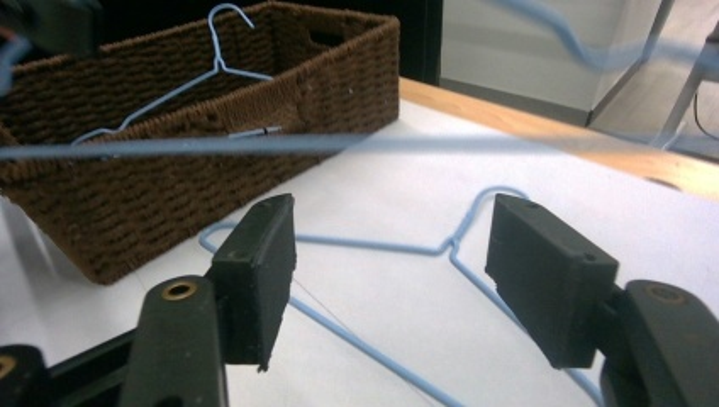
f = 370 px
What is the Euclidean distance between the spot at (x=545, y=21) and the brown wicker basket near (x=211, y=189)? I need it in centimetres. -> Around 166.7 centimetres.
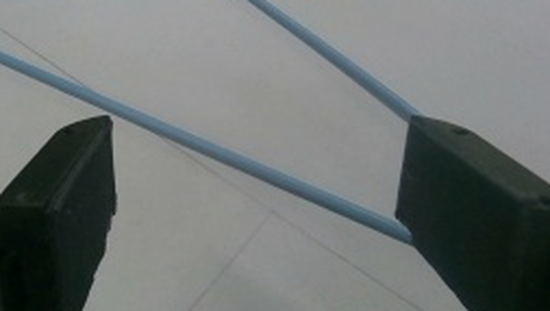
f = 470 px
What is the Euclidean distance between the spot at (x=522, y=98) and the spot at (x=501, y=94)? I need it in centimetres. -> Around 0.8 centimetres.
